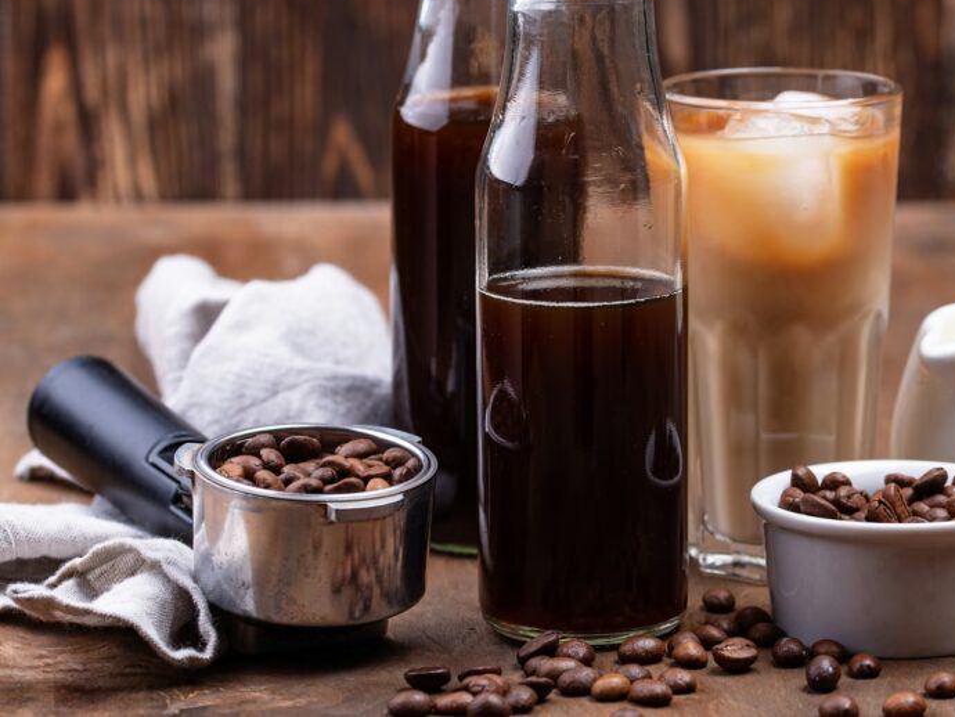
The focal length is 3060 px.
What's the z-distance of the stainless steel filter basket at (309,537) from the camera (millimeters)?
846
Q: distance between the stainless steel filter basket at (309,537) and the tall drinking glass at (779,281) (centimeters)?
17.6
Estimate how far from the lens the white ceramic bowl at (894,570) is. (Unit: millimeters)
863
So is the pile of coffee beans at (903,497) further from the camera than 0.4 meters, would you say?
yes
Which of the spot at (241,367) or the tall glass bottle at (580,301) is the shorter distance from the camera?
tall glass bottle at (580,301)
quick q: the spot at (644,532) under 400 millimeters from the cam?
no
